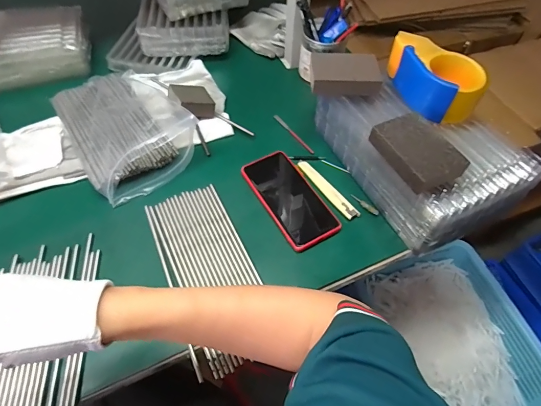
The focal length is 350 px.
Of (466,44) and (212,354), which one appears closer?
(212,354)

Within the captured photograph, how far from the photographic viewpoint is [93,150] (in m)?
0.54

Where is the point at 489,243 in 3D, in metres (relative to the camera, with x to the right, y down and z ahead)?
(0.769, 0.141, 1.248)

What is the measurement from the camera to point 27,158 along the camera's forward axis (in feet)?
1.80

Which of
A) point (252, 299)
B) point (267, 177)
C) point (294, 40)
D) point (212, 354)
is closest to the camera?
point (252, 299)

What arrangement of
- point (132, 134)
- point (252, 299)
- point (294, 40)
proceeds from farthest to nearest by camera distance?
1. point (294, 40)
2. point (132, 134)
3. point (252, 299)

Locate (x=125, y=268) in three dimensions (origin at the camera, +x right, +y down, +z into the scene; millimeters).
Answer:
(-192, 87, 467)

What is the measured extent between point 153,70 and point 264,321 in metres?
0.57

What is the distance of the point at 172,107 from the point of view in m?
0.55

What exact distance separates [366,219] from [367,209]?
0.048 feet

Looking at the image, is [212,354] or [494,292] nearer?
[212,354]

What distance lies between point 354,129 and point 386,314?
41.5 cm

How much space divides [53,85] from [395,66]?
604mm

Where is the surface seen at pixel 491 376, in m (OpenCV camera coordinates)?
(0.421, 0.329, 0.674)

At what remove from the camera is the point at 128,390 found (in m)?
0.49

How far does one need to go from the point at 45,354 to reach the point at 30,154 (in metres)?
0.43

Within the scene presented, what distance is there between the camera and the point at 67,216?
0.51 meters

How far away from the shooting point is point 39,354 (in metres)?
0.23

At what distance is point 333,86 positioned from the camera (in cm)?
50.3

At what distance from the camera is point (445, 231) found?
0.43 metres

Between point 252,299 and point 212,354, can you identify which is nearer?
point 252,299

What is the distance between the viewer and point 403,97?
0.51m

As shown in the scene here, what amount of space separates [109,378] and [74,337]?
0.19 metres
